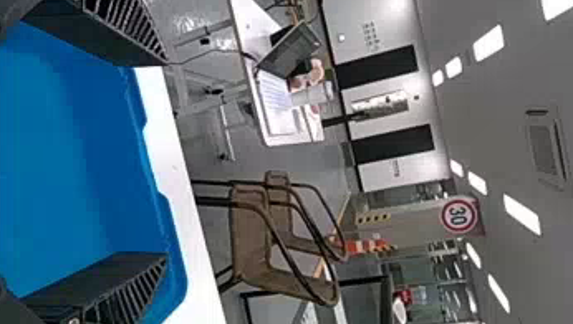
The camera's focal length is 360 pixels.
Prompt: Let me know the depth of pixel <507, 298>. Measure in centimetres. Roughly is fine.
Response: 681cm, roughly.

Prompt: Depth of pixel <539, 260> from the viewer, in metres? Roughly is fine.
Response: Depth: 4.79m.

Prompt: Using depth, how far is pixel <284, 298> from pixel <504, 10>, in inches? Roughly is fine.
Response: Close to 163in.

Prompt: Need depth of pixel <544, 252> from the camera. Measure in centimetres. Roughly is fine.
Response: I'd say 459cm.

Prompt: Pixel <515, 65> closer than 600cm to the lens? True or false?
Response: True.

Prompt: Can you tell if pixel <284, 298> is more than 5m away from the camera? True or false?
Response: False.

